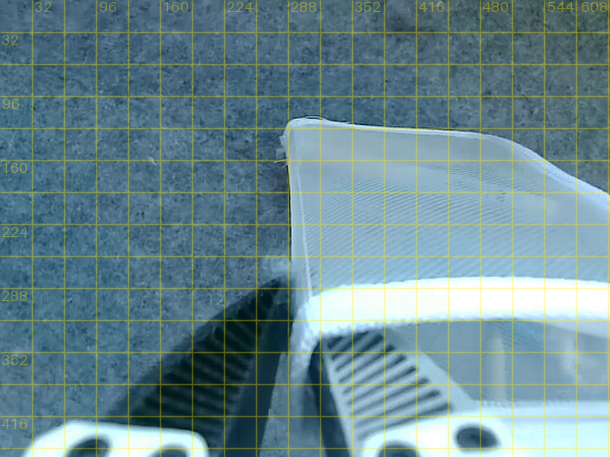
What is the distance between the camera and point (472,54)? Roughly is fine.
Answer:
About 309 mm from the camera.
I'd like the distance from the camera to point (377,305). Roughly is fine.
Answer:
Its depth is about 107 mm.
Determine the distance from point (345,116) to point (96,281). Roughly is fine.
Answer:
180 mm
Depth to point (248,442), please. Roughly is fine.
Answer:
94 mm, roughly.
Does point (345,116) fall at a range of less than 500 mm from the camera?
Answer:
Yes
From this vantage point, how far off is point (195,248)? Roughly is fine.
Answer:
It's 297 mm away.
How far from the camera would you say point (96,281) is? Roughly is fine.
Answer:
Roughly 296 mm from the viewpoint.
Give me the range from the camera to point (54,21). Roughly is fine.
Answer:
Its depth is about 311 mm.
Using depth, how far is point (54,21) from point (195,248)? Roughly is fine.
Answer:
I'd say 170 mm.
